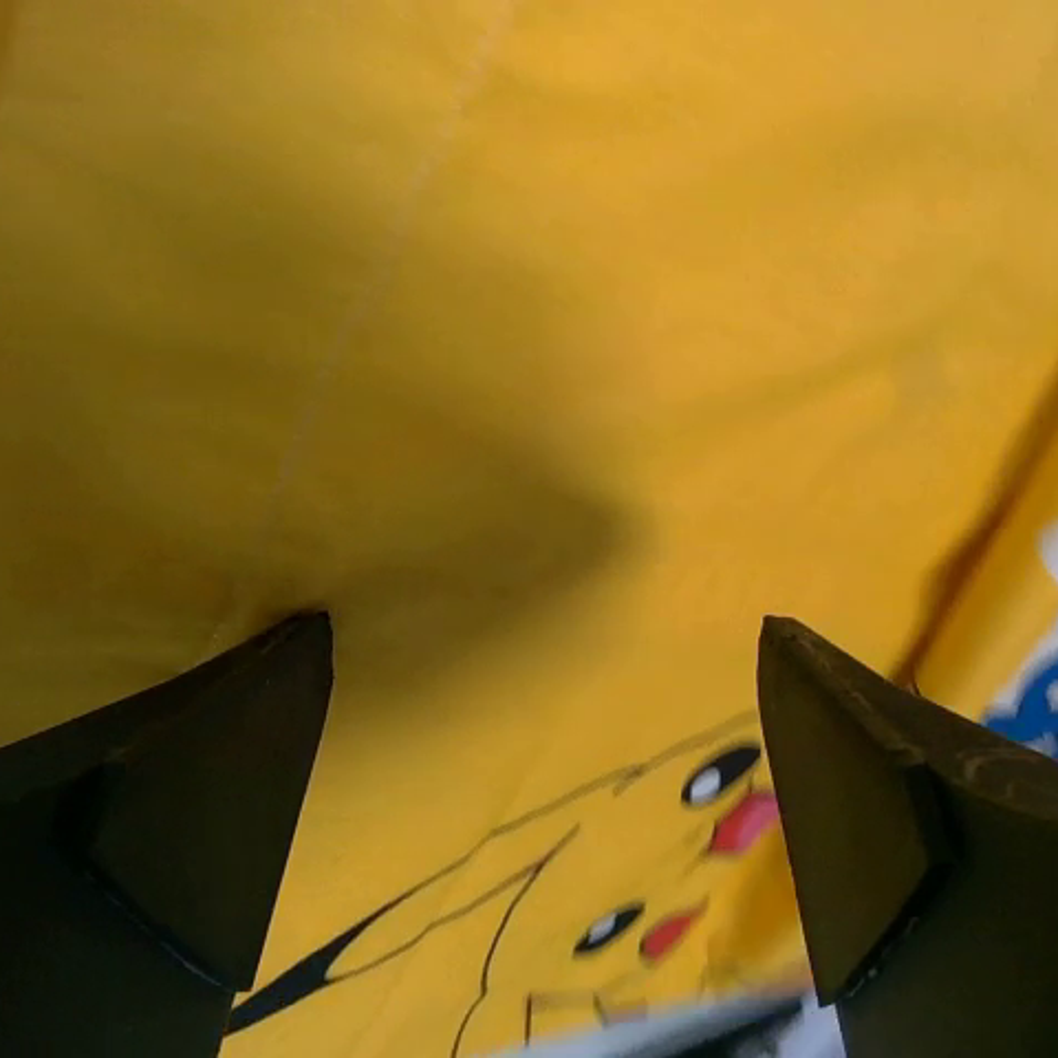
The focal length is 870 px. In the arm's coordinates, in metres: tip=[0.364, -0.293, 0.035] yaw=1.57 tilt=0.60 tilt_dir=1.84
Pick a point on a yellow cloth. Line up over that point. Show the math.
Yellow cloth: at (541, 331)
Going straight down, the gripper lands at: (485, 573)
Gap right in the image ~ 0.013 m
Gap up in the image ~ 0.047 m
Image right, in the arm's axes = (cos(yaw), sin(yaw)) = (cos(1.57), sin(1.57)) = (0.001, 1.000)
Image up, in the arm's axes = (-sin(yaw), cos(yaw)) = (-1.000, 0.001)
Move = gap right * image right + gap up * image up = 0.013 * (0.001, 1.000) + 0.047 * (-1.000, 0.001) = (-0.047, 0.013) m
New position = tip + move = (0.364, -0.293) + (-0.047, 0.013) = (0.317, -0.280) m
Length of the move = sqrt((-0.047)**2 + 0.013**2) = 0.049 m
Lined up before moving (within 0.02 m)? 0.049 >= 0.02, so no
